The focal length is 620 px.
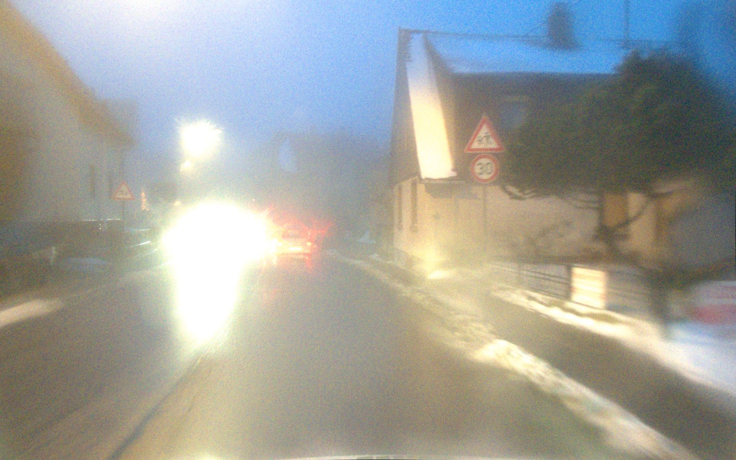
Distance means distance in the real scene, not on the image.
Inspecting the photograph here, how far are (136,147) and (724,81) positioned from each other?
63.6 feet

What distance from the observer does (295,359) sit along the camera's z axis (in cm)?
695

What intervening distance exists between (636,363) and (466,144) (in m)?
7.34

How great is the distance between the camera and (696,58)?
9655mm

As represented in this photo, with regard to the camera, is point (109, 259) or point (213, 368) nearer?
point (213, 368)

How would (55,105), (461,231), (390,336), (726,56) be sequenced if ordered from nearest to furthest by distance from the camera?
(390,336), (726,56), (461,231), (55,105)

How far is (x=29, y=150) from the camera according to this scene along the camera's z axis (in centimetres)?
2213

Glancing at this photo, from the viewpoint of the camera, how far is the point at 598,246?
45.0 feet

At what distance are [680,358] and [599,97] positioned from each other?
17.6ft

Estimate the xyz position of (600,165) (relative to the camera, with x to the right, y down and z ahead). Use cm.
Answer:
(375, -96, 1025)

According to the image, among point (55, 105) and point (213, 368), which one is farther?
point (55, 105)

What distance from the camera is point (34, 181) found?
22.2 meters

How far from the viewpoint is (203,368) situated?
6.77 m

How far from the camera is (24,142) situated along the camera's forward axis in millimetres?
22250

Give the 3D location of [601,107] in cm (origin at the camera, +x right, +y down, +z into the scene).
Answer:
(374, -186, 1016)

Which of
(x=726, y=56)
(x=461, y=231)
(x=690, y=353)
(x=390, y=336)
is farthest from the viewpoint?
(x=461, y=231)

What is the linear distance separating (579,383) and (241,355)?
382 cm

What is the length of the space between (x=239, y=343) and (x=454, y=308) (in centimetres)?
401

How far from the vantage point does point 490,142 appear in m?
13.1

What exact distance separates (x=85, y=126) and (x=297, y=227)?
9.12 m

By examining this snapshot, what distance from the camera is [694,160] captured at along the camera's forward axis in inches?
370

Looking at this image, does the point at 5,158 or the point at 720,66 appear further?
the point at 5,158

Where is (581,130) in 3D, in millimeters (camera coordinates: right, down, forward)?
(3456, -1515, 10290)
